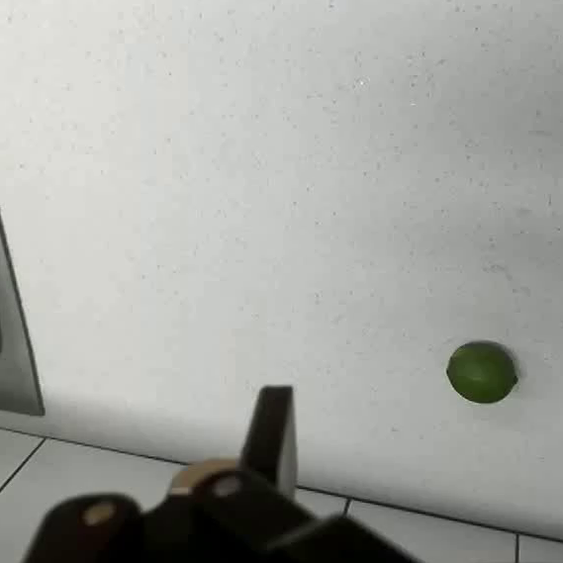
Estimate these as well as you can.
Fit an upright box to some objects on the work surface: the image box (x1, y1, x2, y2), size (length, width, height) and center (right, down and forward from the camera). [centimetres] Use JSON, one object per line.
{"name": "green lime", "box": [446, 341, 518, 404], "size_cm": [6.5, 3.8, 5.2], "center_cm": [19.5, 8.4, 68.6]}

